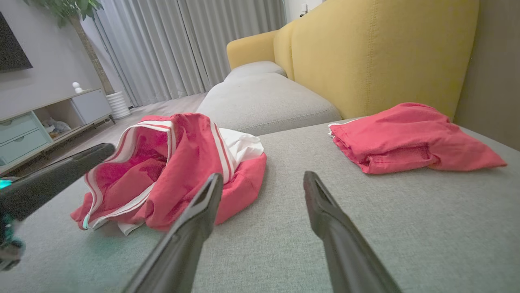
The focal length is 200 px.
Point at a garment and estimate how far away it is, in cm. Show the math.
Location: (176, 149)
Opposite edges: (85, 181), (266, 160)
Size in the image = √((266 − 85)² + (181 − 160)²) = 182 px
Real size ≈ 22.7 cm
Distance from the camera = focal length × real size / size in the image = 200 × 22.7 / 182 = 24.9 cm
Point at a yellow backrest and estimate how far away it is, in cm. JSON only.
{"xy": [382, 50], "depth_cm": 50.4}
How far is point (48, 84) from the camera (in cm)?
218.2
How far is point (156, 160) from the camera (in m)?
0.267
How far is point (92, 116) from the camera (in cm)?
236.3
